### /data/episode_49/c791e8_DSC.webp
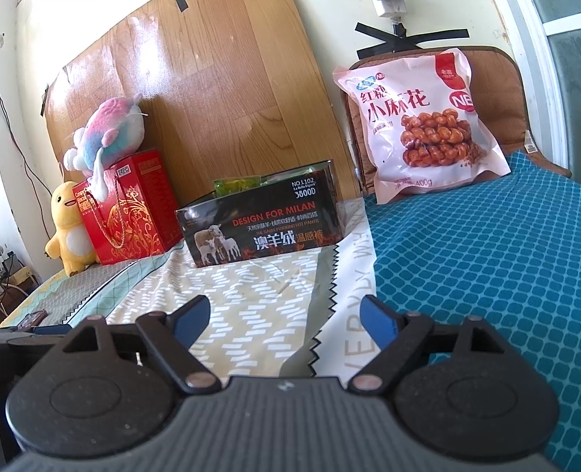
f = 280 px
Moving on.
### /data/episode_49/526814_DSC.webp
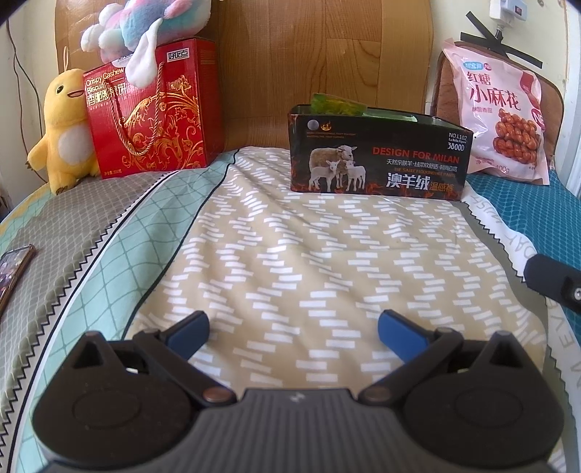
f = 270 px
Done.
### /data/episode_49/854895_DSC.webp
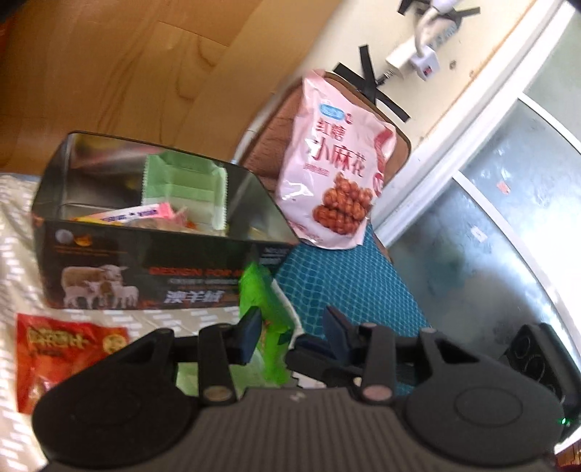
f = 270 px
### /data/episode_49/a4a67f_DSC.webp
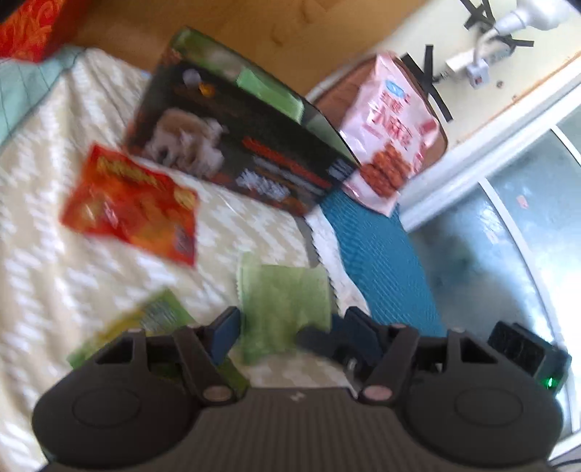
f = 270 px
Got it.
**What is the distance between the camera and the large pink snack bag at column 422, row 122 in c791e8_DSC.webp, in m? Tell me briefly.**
Depth: 0.326 m.

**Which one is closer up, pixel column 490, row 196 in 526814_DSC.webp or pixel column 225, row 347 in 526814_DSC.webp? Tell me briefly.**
Pixel column 225, row 347 in 526814_DSC.webp, by the look of it.

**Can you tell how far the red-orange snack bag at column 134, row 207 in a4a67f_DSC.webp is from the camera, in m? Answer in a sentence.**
Its depth is about 0.134 m.

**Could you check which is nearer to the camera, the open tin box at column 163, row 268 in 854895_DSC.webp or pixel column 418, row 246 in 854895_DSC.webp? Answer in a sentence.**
The open tin box at column 163, row 268 in 854895_DSC.webp is in front.

